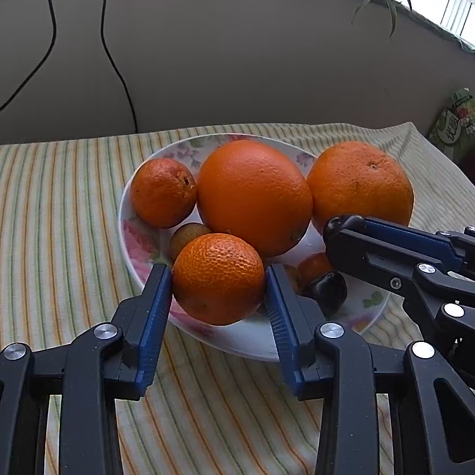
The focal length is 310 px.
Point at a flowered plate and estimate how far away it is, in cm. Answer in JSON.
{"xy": [250, 344], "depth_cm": 13.0}
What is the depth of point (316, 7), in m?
0.40
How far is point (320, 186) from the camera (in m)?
0.18
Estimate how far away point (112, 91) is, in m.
0.39
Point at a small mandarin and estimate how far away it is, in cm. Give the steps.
Location: (218, 278)
Endpoints: (173, 281), (264, 277)
Apparent size = sqrt((264 - 173)^2 + (281 - 277)^2) = 91 px
True size ≈ 3.4 cm
Distance from the camera = focal length * true size / apparent size = 310 * 3.4 / 91 = 11.6 cm
